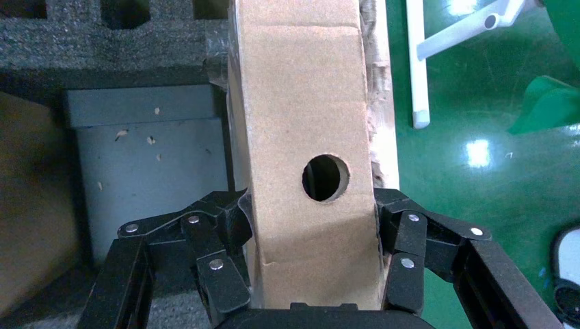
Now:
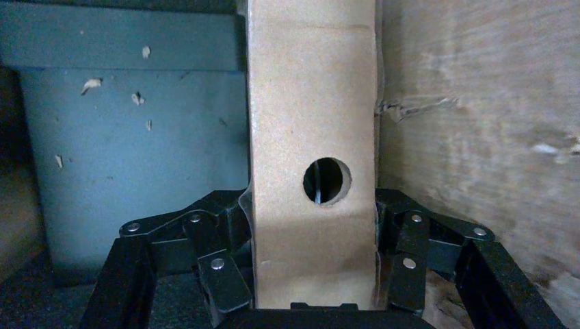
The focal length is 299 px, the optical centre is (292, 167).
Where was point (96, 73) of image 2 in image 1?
[124, 126]
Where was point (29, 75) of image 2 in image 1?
[82, 131]
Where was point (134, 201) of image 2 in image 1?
[150, 210]
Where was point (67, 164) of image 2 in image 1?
[105, 187]
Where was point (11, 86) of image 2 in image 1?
[72, 138]
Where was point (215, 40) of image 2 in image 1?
[200, 100]
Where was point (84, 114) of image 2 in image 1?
[117, 153]
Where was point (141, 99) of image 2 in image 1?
[153, 141]
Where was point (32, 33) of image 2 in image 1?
[87, 105]
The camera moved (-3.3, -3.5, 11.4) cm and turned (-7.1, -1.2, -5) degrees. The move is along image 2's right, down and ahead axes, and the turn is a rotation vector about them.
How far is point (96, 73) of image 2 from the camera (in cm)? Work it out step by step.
Same point in image 1: (124, 126)
Lens distortion: small
Corrected for the turn = (124, 126) rotated by (7.1, 1.2, 5) degrees = (133, 73)
Parallax in x = 133 - 96 = 37 px
Pixels from centre = 133 - 292 = -159 px
Depth = (focal length × move right - pixels from centre × move ahead) / parallax = (299 × (-3.3) - (-159) × 11.4) / 37 = (-986.7 - (-1812.6)) / 37 = 825.9 / 37 = 22.3 cm
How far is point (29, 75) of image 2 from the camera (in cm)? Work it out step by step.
Same point in image 1: (82, 131)
Lens distortion: small
Corrected for the turn = (82, 131) rotated by (7.1, 1.2, 5) degrees = (91, 75)
Parallax in x = 91 - 29 = 62 px
Pixels from centre = 91 - 292 = -201 px
Depth = (focal length × move right - pixels from centre × move ahead) / parallax = (299 × (-3.3) - (-201) × 11.4) / 62 = (-986.7 - (-2291.4)) / 62 = 1304.7 / 62 = 21.0 cm
